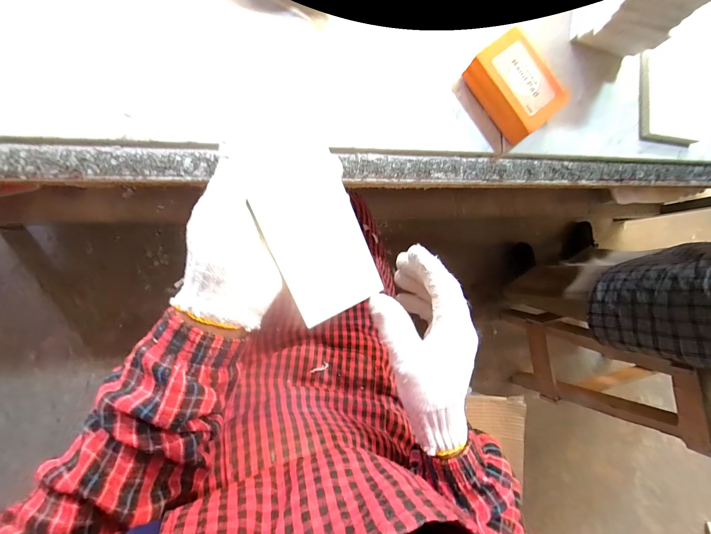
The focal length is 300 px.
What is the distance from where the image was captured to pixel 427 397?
234mm

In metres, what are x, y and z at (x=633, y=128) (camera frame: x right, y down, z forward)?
(0.341, -0.169, 0.373)

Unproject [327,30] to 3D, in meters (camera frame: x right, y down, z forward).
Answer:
(-0.027, -0.229, 0.295)

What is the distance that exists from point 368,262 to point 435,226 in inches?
36.64

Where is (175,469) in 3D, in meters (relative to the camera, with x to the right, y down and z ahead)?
(-0.135, 0.152, 0.229)

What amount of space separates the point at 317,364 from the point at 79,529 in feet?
0.755

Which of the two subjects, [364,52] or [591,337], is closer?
[364,52]

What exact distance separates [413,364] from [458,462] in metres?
0.094

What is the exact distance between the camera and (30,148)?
0.250 m

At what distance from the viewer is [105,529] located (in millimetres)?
191

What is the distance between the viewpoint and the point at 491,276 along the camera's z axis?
48.25 inches

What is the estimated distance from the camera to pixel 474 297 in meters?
1.280

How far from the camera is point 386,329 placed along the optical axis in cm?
23.6

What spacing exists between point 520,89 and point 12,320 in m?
1.423

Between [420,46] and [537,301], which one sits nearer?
[420,46]

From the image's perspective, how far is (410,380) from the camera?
0.233m

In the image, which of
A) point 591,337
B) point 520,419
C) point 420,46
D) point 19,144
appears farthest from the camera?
point 591,337

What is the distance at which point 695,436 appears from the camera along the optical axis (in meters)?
0.658

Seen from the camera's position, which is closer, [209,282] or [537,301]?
[209,282]

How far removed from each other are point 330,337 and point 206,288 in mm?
218

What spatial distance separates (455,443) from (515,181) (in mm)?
282

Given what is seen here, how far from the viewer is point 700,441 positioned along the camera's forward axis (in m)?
0.650

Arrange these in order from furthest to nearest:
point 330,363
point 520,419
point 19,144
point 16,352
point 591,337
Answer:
point 16,352 → point 591,337 → point 520,419 → point 330,363 → point 19,144
